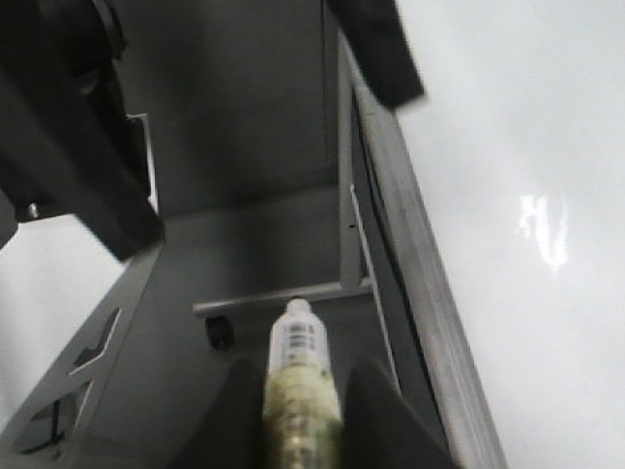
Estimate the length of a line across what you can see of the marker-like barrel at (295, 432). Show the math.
Real span ≈ 1.1 cm
Endpoints: (265, 434), (340, 430)
Apparent span = √((340 - 265)² + (434 - 430)²) = 75 px
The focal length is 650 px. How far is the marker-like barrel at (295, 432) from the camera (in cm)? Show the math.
Depth = focal length · real span / apparent span = 650 · 1.1 / 75 = 9.5 cm
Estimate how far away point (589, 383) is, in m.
0.246
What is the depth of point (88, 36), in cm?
41.0
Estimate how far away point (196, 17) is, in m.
0.943
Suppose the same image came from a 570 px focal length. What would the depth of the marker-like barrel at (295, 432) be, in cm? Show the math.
Depth = focal length · real span / apparent span = 570 · 1.1 / 75 = 8.4 cm
